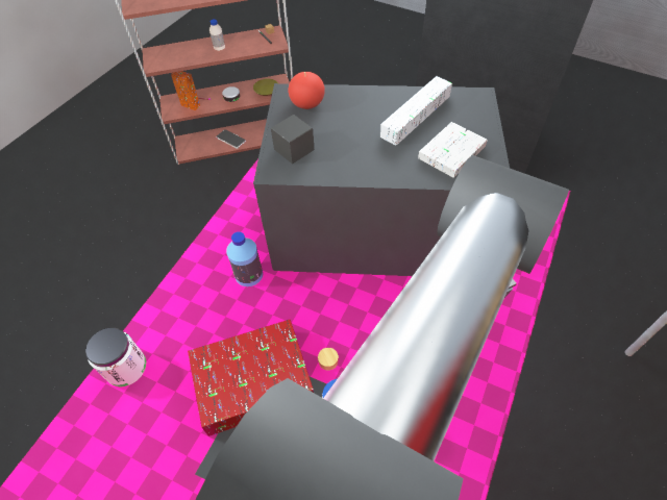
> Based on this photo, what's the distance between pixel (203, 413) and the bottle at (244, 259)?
Approximately 33.8 cm.
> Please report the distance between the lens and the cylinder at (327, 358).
Approximately 109.4 cm.
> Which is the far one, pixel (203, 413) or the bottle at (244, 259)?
The bottle at (244, 259).
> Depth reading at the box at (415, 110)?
Approximately 106.7 cm.
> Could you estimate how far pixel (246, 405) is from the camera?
Approximately 99.8 cm.
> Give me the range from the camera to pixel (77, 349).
Approximately 209.3 cm.
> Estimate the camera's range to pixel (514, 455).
Approximately 180.5 cm.
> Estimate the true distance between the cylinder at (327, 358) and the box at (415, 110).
Approximately 55.9 cm.
